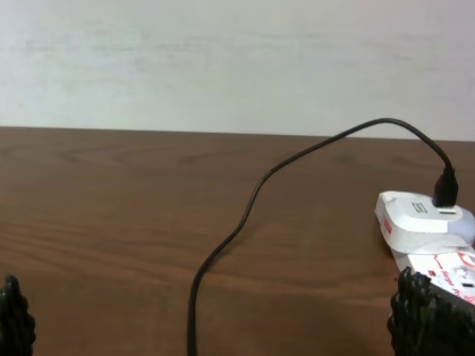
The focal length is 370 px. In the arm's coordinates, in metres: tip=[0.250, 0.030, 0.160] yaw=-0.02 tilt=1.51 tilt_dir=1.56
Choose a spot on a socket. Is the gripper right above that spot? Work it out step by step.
Socket: at (446, 248)
Spot straight below the gripper: below the image
Error right in the image ≈ 0.195 m
Error up in the image ≈ 0.180 m
Image right, in the arm's axes = (cos(yaw), sin(yaw)) = (cos(-0.02), sin(-0.02)) = (1.000, -0.020)
Image up, in the arm's axes = (-sin(yaw), cos(yaw)) = (0.020, 1.000)
Move = error right × image right + error up × image up = 0.195 × (1.000, -0.020) + 0.180 × (0.020, 1.000) = (0.199, 0.176) m
New position = tip + move = (0.250, 0.030) + (0.199, 0.176) = (0.449, 0.206) m
Length of the move = √(0.199² + 0.176²) = 0.266 m
Lined up (within 0.02 m)? 0.266 ≥ 0.02, so no
